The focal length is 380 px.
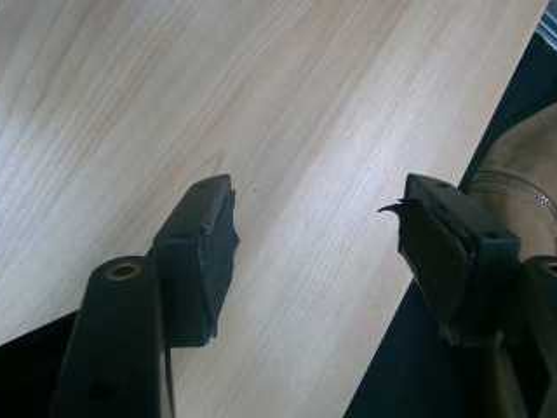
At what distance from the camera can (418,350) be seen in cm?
27.2

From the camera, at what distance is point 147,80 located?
188mm

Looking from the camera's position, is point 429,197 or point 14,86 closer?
point 429,197

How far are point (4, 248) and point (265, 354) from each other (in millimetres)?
127

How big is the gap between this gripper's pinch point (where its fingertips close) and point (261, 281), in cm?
8.4

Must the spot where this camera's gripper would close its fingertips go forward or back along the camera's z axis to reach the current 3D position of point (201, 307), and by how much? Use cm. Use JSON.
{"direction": "back", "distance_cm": 3.1}

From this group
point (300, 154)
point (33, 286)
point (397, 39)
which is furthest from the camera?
point (397, 39)

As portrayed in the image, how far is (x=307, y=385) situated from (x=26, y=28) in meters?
0.218

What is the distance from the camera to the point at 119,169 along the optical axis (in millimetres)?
181

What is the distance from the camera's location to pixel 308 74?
0.677 ft

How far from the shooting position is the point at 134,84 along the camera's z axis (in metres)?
0.187

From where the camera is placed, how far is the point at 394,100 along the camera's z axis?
8.51 inches

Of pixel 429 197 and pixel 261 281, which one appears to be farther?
pixel 261 281

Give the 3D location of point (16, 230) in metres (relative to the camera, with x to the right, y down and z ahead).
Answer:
(-0.116, 0.010, 0.170)

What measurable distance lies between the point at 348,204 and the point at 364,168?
23 mm

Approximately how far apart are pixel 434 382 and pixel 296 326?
14.8cm

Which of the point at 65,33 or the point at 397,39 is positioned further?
the point at 397,39

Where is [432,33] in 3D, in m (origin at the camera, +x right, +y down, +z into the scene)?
(0.095, -0.107, 0.228)

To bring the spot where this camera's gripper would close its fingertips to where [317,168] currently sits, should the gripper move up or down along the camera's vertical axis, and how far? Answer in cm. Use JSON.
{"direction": "up", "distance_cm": 2.9}

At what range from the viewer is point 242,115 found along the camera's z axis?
19.6 centimetres

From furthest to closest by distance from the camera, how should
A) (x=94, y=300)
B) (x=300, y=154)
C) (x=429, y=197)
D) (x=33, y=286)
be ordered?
(x=300, y=154)
(x=33, y=286)
(x=429, y=197)
(x=94, y=300)

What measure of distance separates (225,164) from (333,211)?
61 millimetres

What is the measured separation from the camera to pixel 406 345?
27.0cm

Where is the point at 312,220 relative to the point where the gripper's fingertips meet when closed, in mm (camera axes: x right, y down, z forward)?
(5, -2, 85)

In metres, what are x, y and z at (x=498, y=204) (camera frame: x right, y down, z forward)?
(0.156, -0.003, 0.261)

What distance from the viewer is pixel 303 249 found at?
195mm

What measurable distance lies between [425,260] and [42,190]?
16.6 centimetres
